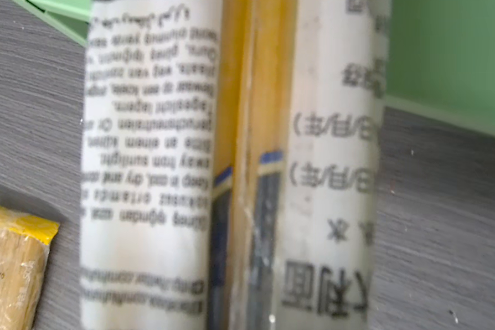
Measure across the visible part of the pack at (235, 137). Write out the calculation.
Physical size ≈ 5.1 cm
Opposite edges: (84, 128), (377, 146)
Size in the image = √((377 - 84)² + (146 - 128)²) = 294 px
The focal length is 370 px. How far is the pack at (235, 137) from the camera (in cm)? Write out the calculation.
Depth = focal length · physical size / size in the image = 370 · 5.1 / 294 = 6.4 cm
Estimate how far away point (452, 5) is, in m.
0.103
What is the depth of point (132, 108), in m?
0.067
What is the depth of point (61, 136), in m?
0.310
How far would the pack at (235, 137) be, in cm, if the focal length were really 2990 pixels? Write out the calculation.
Depth = focal length · physical size / size in the image = 2990 · 5.1 / 294 = 51.9 cm
